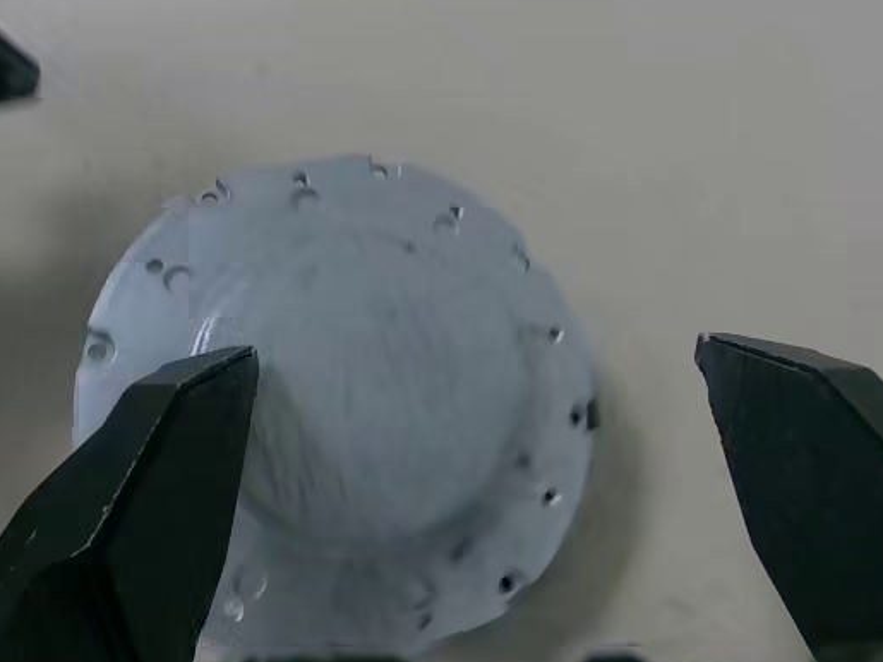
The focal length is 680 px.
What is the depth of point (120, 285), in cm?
10.9
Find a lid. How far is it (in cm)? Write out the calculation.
Position in the image: (348, 393)
Edges: (203, 193), (483, 624)
Apparent size = √((483 − 203)² + (624 − 193)²) = 514 px
True size ≈ 8.0 cm
Distance from the camera = focal length × true size ÷ apparent size = 680 × 8.0 ÷ 514 = 10.6 cm
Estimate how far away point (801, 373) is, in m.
0.078
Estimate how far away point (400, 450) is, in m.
0.101
